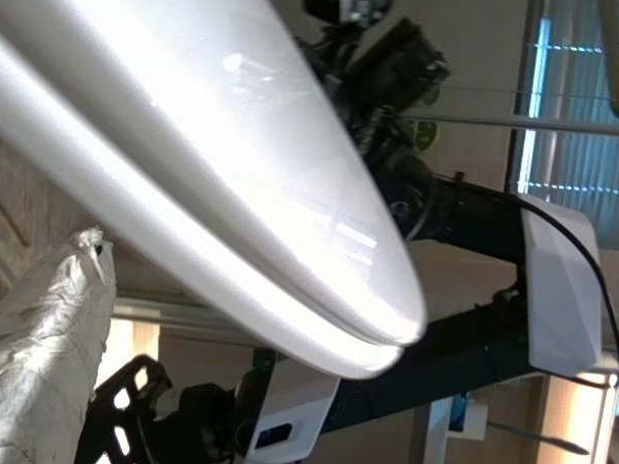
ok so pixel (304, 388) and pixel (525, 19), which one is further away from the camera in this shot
Between pixel (304, 388) and pixel (525, 19), the object deeper in the scene is pixel (525, 19).
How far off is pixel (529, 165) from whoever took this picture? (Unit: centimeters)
The picture puts pixel (529, 165) at a depth of 143 cm.
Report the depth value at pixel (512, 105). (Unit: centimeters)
The distance from the camera to pixel (512, 105) is 137 cm.
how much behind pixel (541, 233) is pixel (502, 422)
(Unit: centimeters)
Along the optical axis, pixel (502, 422) is offset behind pixel (541, 233) by 93 cm.
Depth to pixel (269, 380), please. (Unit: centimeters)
Along the camera's viewing axis, pixel (269, 380) is 60 cm out.
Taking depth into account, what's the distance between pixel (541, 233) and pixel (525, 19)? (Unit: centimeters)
The distance of pixel (541, 233) from pixel (525, 19) is about 98 cm.
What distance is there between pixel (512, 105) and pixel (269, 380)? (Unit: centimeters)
The Euclidean distance from pixel (512, 105) to pixel (269, 380) measures 98 cm.
